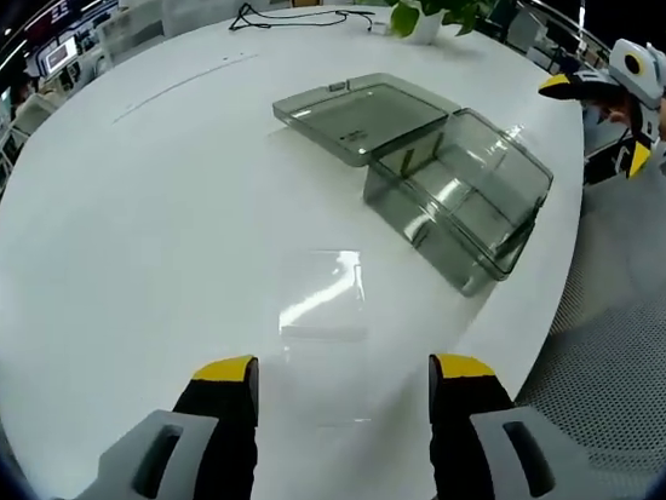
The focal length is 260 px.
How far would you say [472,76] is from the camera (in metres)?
0.39

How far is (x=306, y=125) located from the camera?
0.608 ft

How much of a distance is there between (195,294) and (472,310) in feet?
0.62

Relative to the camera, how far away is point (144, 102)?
0.28 meters

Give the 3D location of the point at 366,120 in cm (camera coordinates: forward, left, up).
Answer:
(20.5, -2.9, 11.5)

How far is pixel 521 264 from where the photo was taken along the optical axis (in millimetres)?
175

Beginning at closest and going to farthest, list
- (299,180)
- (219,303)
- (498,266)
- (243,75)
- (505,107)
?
(498,266), (219,303), (299,180), (243,75), (505,107)

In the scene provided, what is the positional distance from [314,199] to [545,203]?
0.26 meters

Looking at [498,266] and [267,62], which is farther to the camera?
[267,62]

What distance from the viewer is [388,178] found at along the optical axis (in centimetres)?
15.0

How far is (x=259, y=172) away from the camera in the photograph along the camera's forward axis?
20.1cm

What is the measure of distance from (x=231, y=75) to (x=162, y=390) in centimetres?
40.4

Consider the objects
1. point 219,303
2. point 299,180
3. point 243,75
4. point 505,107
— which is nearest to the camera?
point 219,303

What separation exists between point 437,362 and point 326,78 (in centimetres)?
35.9

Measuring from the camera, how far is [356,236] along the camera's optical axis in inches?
6.96

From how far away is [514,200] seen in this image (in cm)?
20.7

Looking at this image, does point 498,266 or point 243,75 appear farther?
point 243,75

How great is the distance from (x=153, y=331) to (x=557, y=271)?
0.34 metres

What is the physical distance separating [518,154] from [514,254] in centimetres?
13.5

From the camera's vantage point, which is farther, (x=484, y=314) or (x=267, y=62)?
(x=267, y=62)

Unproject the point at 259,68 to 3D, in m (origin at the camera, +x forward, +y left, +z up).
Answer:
(0.315, 0.118, 0.284)

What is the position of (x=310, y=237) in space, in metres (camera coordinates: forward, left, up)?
(0.174, 0.015, 0.008)

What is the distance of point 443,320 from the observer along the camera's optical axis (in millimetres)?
151
